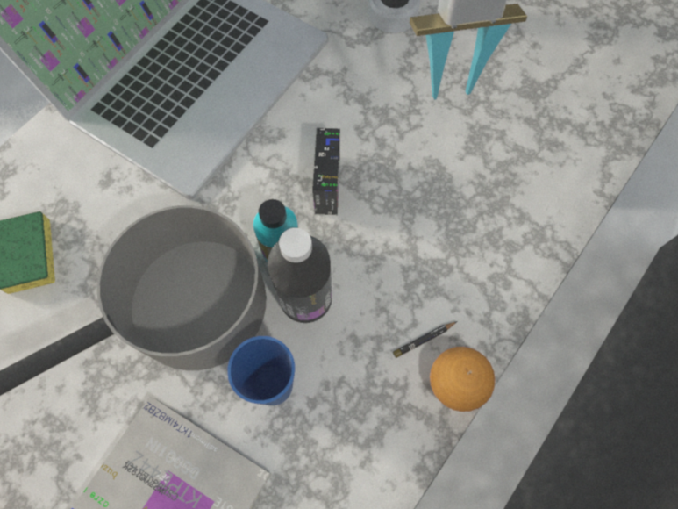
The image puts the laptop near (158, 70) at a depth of 80.2 centimetres.
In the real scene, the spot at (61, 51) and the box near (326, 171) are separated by 38.2 centimetres, point to point.
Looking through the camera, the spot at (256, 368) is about 63.6 centimetres away.
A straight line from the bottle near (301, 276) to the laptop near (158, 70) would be 43.5 centimetres long.
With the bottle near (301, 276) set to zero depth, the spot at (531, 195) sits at 18.8 centimetres.
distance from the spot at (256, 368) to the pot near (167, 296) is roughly 14.9 centimetres
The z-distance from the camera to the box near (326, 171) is 67.9 centimetres.
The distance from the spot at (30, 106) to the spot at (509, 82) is 138.9 centimetres.
